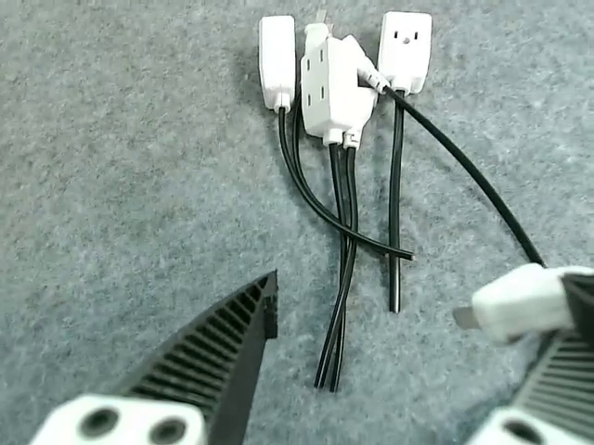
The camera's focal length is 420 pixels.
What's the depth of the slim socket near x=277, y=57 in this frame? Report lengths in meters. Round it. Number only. 0.24
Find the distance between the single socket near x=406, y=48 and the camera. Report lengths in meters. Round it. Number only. 0.25
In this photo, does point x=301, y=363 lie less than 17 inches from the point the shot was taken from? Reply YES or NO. YES
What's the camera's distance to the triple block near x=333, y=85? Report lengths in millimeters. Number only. 222
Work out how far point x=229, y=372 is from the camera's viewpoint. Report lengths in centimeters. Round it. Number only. 9
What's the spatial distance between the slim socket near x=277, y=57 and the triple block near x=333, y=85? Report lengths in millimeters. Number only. 41
